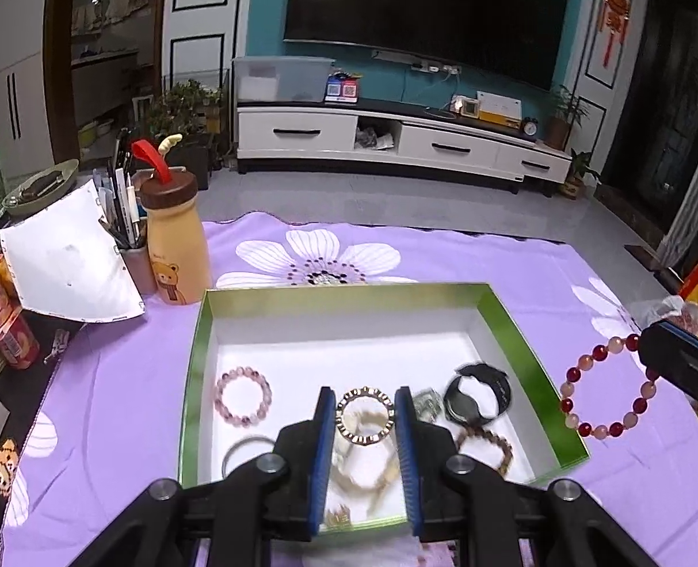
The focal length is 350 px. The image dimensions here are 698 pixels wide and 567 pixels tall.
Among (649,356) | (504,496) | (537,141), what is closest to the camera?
(504,496)

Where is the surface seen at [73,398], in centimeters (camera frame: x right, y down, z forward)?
(-27.2, 10.5, 25.4)

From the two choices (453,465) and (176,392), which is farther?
(176,392)

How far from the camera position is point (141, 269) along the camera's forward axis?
357mm

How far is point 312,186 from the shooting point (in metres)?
1.734

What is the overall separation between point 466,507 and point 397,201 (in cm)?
171.0

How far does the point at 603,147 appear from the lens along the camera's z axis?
6.951ft

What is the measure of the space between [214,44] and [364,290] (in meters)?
1.960

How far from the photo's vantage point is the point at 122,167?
343 millimetres

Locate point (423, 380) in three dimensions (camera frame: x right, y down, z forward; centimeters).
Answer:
(7.2, 9.3, 32.6)

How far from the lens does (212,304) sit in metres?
0.299

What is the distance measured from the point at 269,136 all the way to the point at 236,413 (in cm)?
165.0

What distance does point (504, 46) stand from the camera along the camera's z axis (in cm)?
163.8

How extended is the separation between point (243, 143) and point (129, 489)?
1.731 meters

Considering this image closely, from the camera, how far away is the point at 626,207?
2.074 metres

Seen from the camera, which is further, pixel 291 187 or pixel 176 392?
pixel 291 187

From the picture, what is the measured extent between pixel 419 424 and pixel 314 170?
1.904 meters

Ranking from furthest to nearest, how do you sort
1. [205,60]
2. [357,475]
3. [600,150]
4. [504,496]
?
1. [600,150]
2. [205,60]
3. [357,475]
4. [504,496]

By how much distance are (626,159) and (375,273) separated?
2.968 meters

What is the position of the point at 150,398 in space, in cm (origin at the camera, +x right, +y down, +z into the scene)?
(-18.3, 10.2, 27.5)

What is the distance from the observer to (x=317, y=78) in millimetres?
1531

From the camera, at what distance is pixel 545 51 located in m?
1.639
